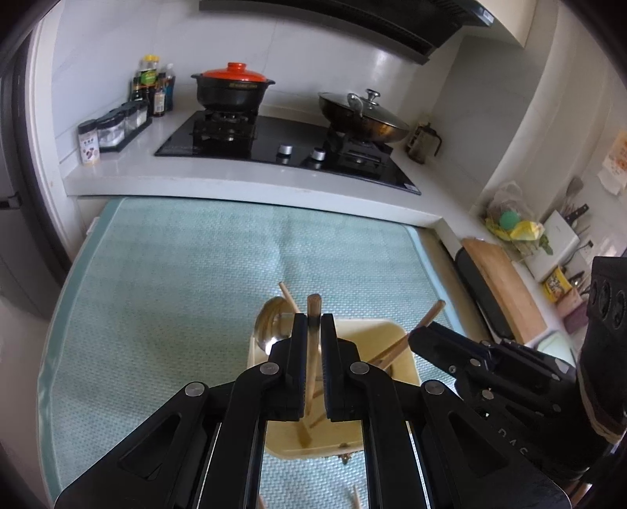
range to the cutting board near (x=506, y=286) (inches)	18.0
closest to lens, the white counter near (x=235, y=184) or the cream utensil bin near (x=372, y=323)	cream utensil bin
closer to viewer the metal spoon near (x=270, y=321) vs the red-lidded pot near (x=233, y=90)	metal spoon
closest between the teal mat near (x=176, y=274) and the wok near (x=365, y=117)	teal mat
